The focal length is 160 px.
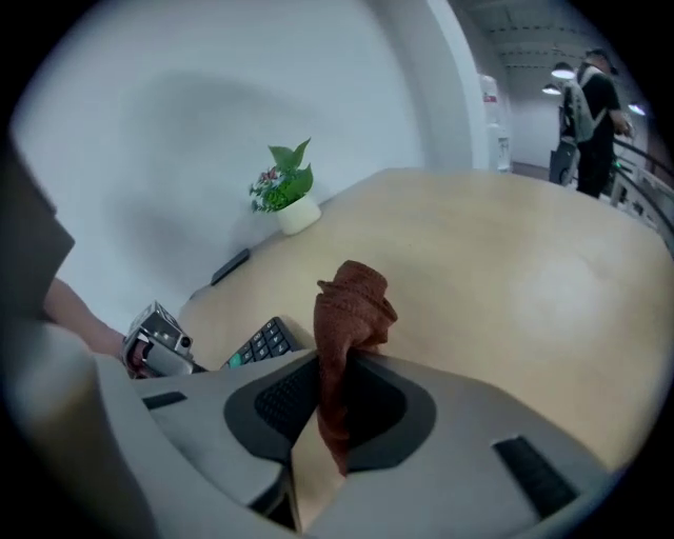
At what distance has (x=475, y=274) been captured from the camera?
15.3 cm

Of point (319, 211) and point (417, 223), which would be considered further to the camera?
point (319, 211)

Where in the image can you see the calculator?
(263,341)

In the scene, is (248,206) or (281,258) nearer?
(281,258)

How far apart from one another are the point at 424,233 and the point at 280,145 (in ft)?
1.601

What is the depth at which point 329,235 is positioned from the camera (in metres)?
0.348

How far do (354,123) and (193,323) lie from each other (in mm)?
844

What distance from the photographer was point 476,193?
10.35 inches

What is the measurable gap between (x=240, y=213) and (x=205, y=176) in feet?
0.497

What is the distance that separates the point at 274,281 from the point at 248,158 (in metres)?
0.387

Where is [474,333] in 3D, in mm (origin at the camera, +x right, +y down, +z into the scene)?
(128, 61, 114)

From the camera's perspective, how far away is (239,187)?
0.401 meters

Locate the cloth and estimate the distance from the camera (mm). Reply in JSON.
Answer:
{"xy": [353, 304], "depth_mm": 100}

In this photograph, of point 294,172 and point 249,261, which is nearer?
point 294,172

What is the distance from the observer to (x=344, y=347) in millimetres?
94

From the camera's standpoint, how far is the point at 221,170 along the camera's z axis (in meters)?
0.352

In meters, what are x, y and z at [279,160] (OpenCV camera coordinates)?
(-0.139, -0.258, 0.327)

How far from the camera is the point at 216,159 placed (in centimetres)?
33.2

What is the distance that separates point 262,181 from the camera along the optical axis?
0.344 metres
